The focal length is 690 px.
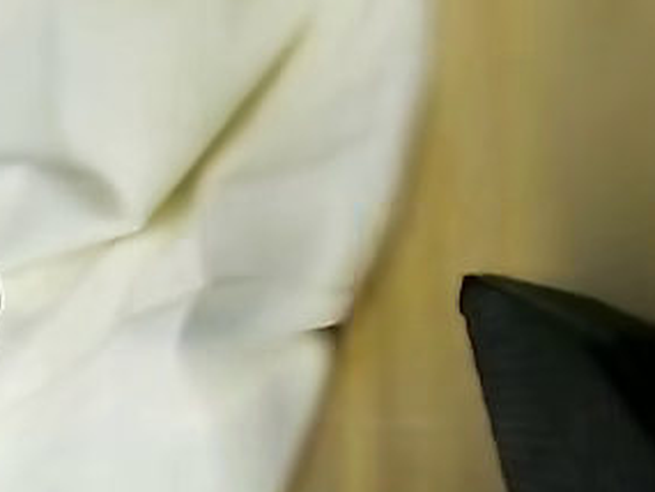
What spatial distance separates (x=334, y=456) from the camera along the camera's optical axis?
0.482 feet

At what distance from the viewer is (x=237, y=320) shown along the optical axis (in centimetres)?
14.6

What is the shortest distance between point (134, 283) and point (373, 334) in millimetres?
66

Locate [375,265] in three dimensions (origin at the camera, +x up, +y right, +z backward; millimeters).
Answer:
(-4, 10, -148)

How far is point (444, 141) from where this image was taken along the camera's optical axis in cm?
14.2

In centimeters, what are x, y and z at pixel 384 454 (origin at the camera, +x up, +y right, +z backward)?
(-4.0, 1.0, -13.9)

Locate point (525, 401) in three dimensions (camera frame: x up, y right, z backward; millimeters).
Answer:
(-18, 22, -87)

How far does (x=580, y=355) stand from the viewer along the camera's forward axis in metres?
0.073

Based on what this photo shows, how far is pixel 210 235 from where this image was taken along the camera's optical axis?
0.155m

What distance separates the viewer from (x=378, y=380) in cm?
14.3

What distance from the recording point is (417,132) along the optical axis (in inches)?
5.73

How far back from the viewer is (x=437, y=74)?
0.146 metres

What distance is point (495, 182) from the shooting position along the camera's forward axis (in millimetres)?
132
